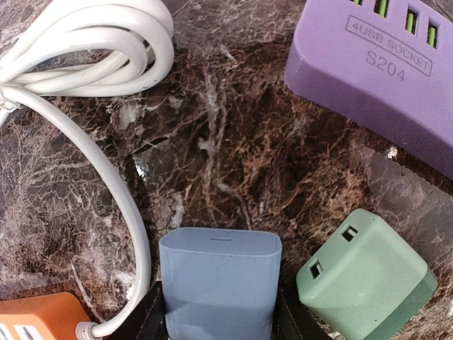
[request] When the orange plastic power strip seen at (x=49, y=316) is spotted after the green plug during a straight side-to-side glance across the photo, toward which side, right or left, is the glance moving?
[reply] Left.
[request] If the image were spun a whole turn in its own plane, would the green plug lie to the right or left of the orange plastic power strip seen at (x=49, y=316)?
[reply] Right.
[request] Is it correct to say that the purple power strip seen at (x=357, y=63) sits nearer to the camera than the orange plastic power strip seen at (x=49, y=316)?
[reply] Yes.
[request] Would swinging the camera right bring the purple power strip seen at (x=357, y=63) closer to the middle of the image?
[reply] Yes.
[request] If a marble started at the purple power strip seen at (x=357, y=63) and rolled straight toward the right edge of the photo, would it cross the photo's centre line?
[reply] No.
